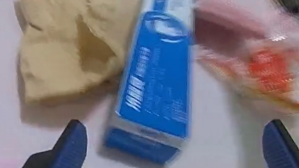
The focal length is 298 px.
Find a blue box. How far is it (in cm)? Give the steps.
Location: (154, 70)
Edges: (127, 58), (191, 77)
Apparent span = √((191 - 127)² + (77 - 58)²) = 67 px
Real span ≈ 4.8 cm
Distance = focal length · real span / apparent span = 298 · 4.8 / 67 = 21.3 cm
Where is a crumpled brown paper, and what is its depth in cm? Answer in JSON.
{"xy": [65, 41], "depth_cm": 22.5}
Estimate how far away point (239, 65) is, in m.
0.309
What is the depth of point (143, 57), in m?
0.212
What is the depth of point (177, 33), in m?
0.247
